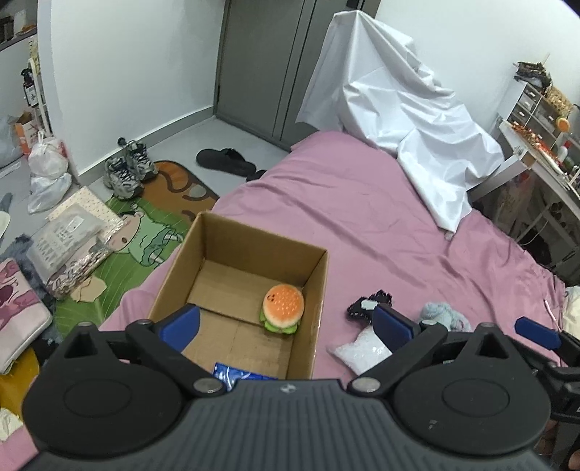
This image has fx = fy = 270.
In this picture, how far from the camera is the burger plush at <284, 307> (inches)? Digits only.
11.9
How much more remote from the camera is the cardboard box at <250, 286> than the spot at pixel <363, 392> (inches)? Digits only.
11.3
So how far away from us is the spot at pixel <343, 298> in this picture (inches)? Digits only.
14.4
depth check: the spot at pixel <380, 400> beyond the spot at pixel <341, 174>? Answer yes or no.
no
